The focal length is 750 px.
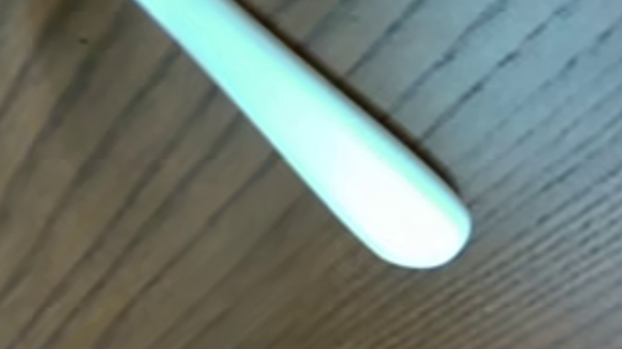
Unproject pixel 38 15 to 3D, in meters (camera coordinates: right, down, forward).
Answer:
(-0.051, -0.030, 0.134)

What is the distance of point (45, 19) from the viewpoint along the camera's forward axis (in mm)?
135

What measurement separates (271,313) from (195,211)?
3.8 centimetres

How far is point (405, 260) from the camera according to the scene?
175mm

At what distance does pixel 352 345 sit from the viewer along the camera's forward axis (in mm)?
200

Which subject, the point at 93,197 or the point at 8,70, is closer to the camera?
the point at 8,70

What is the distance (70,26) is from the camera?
137 millimetres

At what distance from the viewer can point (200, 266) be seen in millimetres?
180

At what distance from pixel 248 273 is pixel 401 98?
0.193ft

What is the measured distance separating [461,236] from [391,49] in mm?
49

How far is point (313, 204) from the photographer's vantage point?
0.550ft

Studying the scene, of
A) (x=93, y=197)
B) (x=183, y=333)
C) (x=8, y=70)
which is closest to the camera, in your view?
(x=8, y=70)

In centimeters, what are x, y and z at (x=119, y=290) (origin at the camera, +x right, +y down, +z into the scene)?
(-4.8, 2.9, 18.4)

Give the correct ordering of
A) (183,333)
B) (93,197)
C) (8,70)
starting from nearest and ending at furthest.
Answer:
(8,70)
(93,197)
(183,333)

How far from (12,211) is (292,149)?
6.7 centimetres

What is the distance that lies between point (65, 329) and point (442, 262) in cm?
9.7

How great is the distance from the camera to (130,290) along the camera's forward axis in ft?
0.605

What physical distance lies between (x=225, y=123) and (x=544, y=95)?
0.201ft

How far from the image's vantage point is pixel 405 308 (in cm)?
19.1

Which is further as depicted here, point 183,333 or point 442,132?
point 183,333

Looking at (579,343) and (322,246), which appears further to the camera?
(579,343)

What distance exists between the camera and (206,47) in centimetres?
14.0

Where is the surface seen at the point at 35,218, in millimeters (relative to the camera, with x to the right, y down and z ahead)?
(-64, 10, 168)
